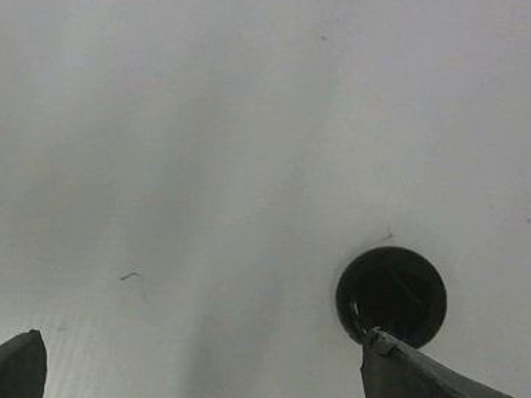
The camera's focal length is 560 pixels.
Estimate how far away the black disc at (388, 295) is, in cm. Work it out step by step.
Actual size ~ 4.7 cm
Opposite edges: (338, 290), (446, 301)
Size in pixels = sqrt((446 - 338)**2 + (301 - 290)**2) = 109 px
Depth = focal length * actual size / size in pixels = 560 * 4.7 / 109 = 24.1 cm
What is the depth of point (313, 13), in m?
0.285
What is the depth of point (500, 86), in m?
0.281
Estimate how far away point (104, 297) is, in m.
0.260
